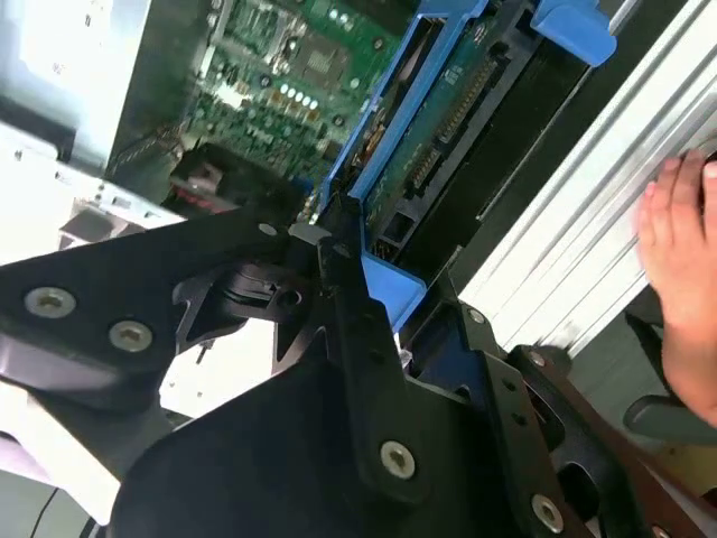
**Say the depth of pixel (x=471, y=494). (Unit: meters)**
0.070 meters

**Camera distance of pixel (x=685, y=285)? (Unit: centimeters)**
46.0 centimeters

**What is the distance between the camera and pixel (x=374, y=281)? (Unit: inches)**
4.8 inches

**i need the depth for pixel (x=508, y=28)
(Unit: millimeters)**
106 millimeters

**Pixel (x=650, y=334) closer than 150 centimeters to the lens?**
Yes

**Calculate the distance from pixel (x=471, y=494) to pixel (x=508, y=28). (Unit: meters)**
0.102 meters

